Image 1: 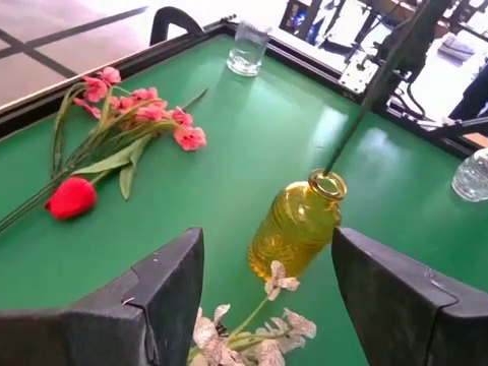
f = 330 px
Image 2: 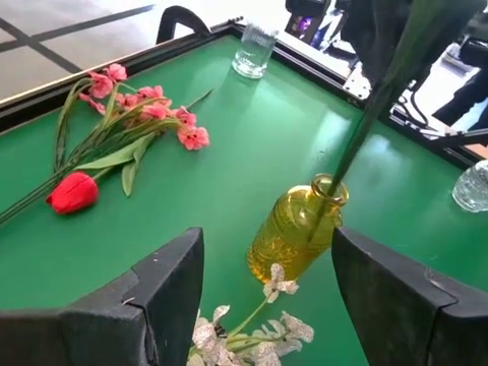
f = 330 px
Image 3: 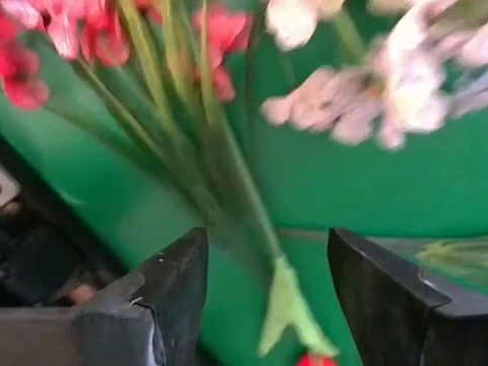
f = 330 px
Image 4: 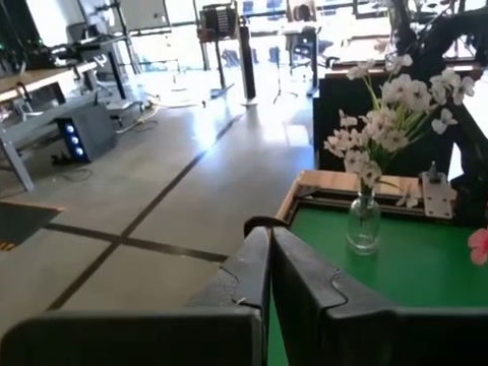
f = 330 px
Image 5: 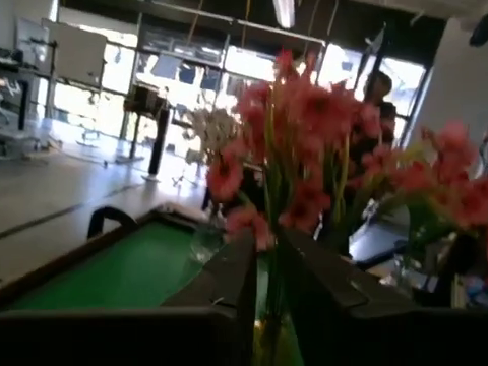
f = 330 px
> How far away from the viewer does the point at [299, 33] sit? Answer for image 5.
196.8 inches.
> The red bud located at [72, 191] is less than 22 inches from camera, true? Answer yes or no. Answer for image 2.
Yes.
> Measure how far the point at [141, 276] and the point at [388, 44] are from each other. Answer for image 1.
27.1 inches.
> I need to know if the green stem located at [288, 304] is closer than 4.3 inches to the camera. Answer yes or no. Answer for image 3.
No.
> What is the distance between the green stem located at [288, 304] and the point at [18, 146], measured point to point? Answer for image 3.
7.7 inches.
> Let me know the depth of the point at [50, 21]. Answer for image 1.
82.5 inches.
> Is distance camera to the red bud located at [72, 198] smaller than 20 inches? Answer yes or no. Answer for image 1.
Yes.
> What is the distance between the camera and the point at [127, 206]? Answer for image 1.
13.8 inches.
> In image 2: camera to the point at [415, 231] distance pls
19.1 inches.
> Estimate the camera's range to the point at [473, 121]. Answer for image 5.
188.2 inches.
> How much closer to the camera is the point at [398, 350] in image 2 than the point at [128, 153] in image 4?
131.4 inches.
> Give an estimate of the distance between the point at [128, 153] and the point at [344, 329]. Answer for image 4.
141.3 inches.
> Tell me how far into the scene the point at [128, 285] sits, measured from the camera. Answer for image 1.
2.6 inches.
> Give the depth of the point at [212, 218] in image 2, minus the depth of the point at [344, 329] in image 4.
12.9 inches.
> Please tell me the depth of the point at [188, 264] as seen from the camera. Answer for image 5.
27.0 inches.
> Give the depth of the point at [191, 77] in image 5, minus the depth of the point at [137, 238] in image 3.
189.6 inches.
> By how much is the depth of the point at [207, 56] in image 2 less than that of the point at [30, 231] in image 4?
69.1 inches.
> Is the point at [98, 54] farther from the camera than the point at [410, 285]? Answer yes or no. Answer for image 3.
Yes.
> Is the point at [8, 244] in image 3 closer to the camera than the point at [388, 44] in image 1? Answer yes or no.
Yes.
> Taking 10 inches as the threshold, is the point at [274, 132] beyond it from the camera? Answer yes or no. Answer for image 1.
Yes.
